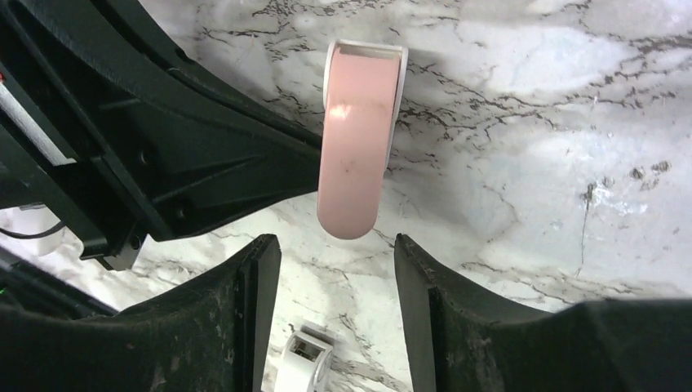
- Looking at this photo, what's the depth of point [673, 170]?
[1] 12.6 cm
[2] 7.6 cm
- [1]
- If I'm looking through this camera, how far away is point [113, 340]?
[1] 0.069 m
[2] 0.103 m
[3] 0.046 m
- [3]
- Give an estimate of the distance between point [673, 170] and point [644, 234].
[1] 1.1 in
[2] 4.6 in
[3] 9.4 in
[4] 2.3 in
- [1]
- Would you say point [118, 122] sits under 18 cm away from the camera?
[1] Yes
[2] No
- [1]
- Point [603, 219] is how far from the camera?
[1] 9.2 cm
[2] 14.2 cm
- [2]
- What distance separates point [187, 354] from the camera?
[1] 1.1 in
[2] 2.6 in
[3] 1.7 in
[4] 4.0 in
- [2]
